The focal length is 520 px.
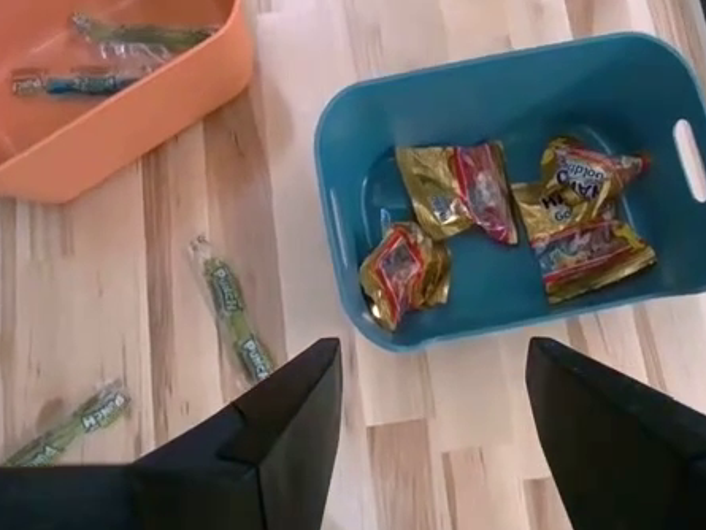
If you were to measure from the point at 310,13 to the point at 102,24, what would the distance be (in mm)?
152

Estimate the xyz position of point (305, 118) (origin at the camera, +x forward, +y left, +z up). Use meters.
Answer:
(0.364, 0.032, 0.102)

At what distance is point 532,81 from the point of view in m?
0.295

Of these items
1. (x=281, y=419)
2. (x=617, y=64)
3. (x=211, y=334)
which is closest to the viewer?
(x=281, y=419)

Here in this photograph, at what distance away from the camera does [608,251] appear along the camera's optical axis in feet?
0.993

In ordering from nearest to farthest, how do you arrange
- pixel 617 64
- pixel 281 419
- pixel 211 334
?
pixel 281 419, pixel 617 64, pixel 211 334

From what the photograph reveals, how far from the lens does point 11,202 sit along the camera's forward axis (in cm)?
37.4

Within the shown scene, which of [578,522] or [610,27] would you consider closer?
[578,522]

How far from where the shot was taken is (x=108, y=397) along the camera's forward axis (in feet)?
1.107

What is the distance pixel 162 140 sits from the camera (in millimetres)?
358

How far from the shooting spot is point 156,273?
35.3 cm

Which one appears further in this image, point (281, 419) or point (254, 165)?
point (254, 165)

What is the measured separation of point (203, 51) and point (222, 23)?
0.091 metres

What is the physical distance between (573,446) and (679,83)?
26.7 cm

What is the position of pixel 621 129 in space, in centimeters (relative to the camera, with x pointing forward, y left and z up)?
(31.3, -16.9, 8.6)

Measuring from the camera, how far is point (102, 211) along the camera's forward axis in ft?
1.198

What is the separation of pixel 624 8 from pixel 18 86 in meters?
0.436

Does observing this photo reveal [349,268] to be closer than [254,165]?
Yes

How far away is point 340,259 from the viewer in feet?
0.863

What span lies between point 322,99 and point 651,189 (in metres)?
0.224

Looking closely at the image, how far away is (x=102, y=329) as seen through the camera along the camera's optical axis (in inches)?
13.74

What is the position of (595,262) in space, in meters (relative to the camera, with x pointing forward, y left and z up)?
(0.304, -0.148, 0.002)

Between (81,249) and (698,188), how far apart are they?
1.277ft
